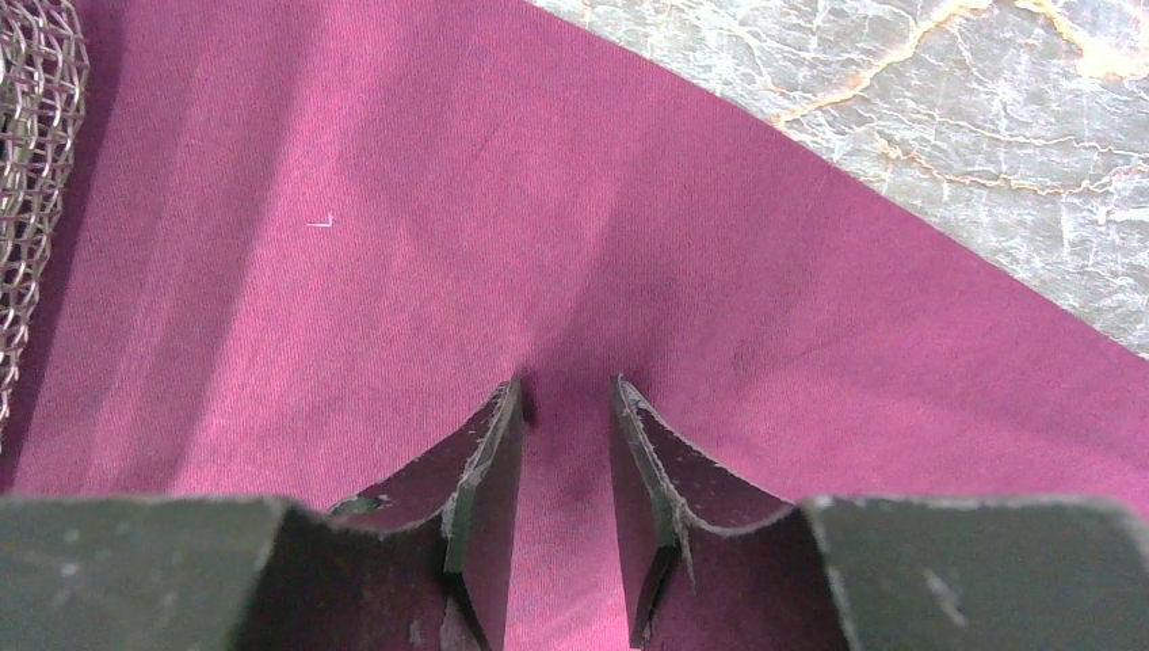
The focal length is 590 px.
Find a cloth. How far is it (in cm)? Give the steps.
Location: (588, 231)
Endpoints: (72, 184), (1036, 490)
Apparent span = sqrt((1036 - 72)^2 + (490 - 184)^2) = 1011 px
Physical span: about 27.7 cm
Depth = focal length * physical span / apparent span = 590 * 27.7 / 1011 = 16.2 cm
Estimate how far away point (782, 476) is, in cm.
17.0
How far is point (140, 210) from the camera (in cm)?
13.5
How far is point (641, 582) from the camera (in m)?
0.087
